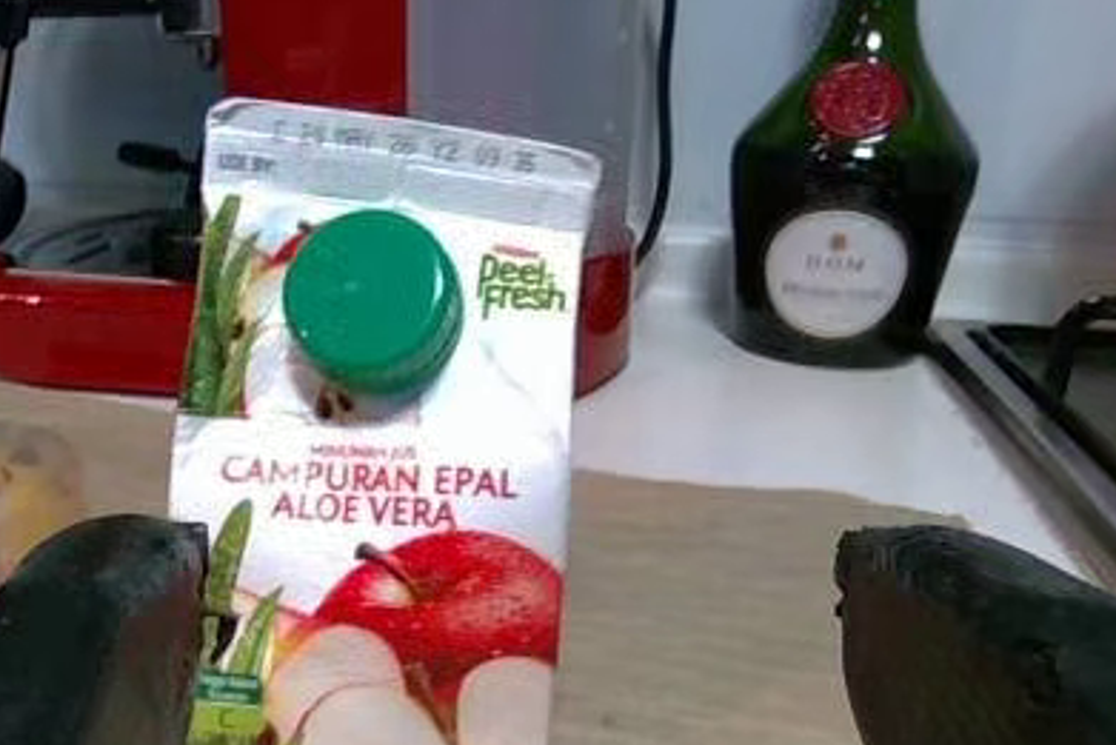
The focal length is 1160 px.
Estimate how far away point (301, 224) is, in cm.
19.4
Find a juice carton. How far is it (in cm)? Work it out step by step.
Position in the image: (386, 489)
Opposite edges: (173, 448), (568, 481)
Span in pixels = sqrt((568 - 173)^2 + (481 - 448)^2) = 396 px
Actual span: about 6.5 cm
Depth = focal length * actual span / span in pixels = 1160 * 6.5 / 396 = 19.0 cm
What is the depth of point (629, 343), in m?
0.49
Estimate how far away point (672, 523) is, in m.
0.32
